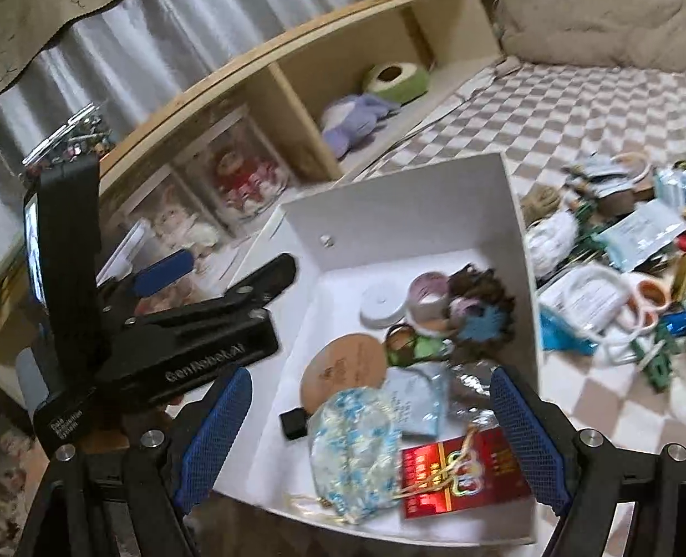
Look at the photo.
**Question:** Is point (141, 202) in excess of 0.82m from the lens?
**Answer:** No.

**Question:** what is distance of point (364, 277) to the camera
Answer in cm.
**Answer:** About 42.2cm.

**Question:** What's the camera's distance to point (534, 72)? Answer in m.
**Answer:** About 0.651m.

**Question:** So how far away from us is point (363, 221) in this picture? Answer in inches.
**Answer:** About 15.3in.

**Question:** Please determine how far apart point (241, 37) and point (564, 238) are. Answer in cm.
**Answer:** About 84.1cm.

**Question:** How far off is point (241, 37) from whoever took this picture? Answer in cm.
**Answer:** About 67.7cm.

